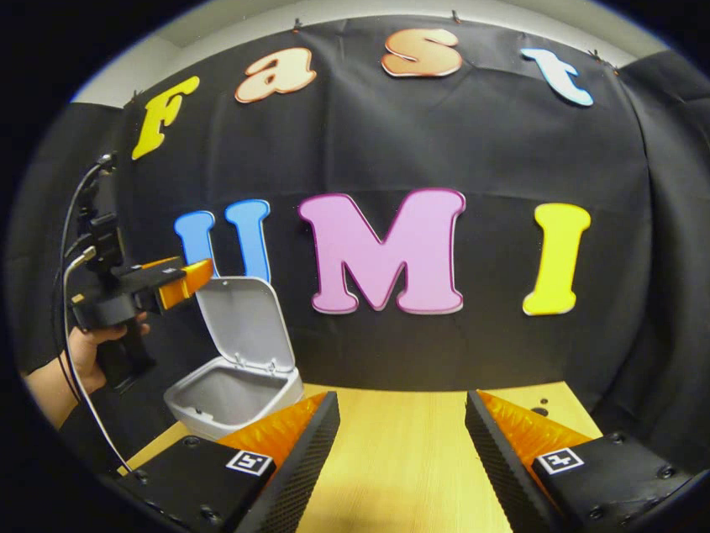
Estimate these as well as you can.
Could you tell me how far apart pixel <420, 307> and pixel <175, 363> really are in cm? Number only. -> 79.1
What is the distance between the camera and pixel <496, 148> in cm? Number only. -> 46.4
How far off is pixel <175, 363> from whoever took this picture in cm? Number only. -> 67.0
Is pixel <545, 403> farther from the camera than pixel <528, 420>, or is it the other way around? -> pixel <545, 403>
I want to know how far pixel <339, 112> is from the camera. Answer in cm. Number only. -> 50.7
